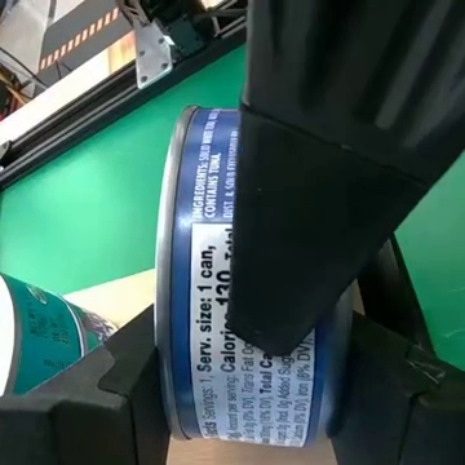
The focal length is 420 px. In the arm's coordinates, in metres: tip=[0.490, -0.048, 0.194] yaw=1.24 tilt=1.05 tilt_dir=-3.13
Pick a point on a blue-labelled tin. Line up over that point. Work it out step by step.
Blue-labelled tin: pixel (204, 291)
Spot straight below the gripper: (386, 426)
Error right in the picture ≈ 0.010 m (measured in the arm's xy plane; from this camera angle, the point appears left of the landing spot)
Error up in the picture ≈ -0.013 m (measured in the arm's xy plane; from this camera angle, the point appears above the landing spot)
Picture right, in the arm's axes = (cos(yaw), sin(yaw)) = (cos(1.24), sin(1.24)) = (0.325, 0.946)
Picture up, in the arm's axes = (-sin(yaw), cos(yaw)) = (-0.946, 0.325)
Move = error right * picture right + error up * picture up = 0.010 * (0.325, 0.946) + (-0.013) * (-0.946, 0.325) = (0.016, 0.005) m
Target = tip + move = (0.490, -0.048) + (0.016, 0.005) = (0.506, -0.043) m
Length of the move = sqrt(0.016^2 + 0.005^2) = 0.017 m
Lined up before moving (within 0.02 m)? 0.017 < 0.02, so yes
